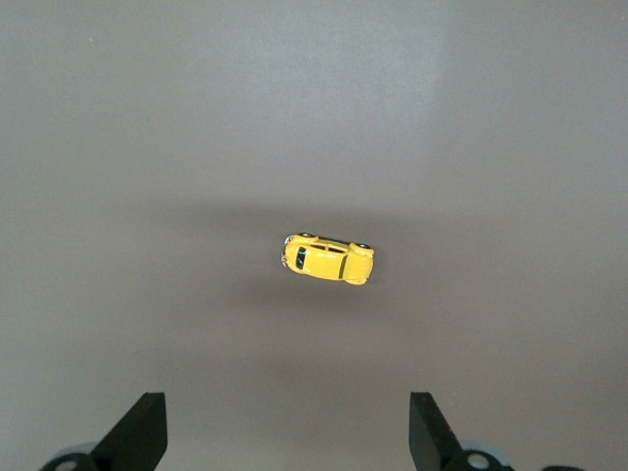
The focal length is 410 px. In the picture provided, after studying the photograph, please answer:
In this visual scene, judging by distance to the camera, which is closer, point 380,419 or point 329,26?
point 329,26

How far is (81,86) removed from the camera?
0.47m

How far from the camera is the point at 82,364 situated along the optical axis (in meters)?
0.55

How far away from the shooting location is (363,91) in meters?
0.46

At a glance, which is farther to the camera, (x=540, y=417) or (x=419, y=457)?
(x=540, y=417)

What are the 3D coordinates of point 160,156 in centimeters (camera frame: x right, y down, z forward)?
(-17.9, -9.2, 48.3)

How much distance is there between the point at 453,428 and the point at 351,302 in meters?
0.23

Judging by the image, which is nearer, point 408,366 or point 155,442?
point 155,442

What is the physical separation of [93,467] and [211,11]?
458mm

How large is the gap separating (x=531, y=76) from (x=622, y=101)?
0.349ft

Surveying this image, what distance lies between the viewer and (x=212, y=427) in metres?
0.57

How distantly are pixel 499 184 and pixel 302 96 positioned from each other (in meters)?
0.25

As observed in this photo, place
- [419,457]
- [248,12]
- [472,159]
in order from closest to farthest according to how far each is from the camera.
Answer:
[419,457]
[248,12]
[472,159]

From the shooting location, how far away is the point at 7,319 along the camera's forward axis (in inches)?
21.13

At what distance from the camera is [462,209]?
0.49 metres

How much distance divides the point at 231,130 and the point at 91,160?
0.564 ft

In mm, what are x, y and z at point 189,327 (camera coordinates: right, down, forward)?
(-162, 120, 534)

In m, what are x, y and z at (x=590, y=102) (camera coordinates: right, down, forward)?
(0.307, -0.147, 0.457)

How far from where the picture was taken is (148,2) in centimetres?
44.5

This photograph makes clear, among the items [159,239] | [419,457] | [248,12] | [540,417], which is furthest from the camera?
[540,417]

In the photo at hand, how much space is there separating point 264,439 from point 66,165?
440 mm

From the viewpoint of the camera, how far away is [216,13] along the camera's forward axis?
1.464 feet

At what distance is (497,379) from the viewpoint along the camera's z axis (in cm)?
54.0
